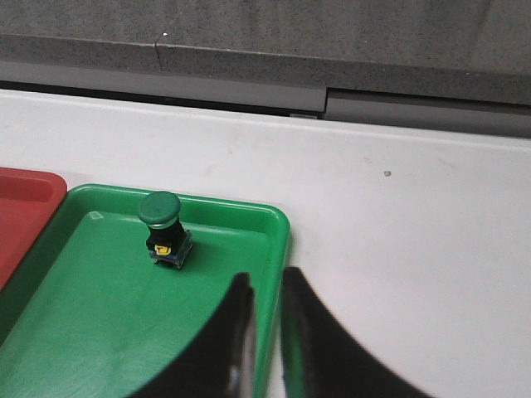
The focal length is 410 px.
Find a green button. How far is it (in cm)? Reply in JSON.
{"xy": [164, 231], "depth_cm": 37.2}
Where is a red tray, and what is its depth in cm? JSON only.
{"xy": [21, 215], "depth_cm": 46.2}
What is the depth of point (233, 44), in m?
0.525
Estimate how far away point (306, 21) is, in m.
0.565
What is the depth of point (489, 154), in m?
0.516
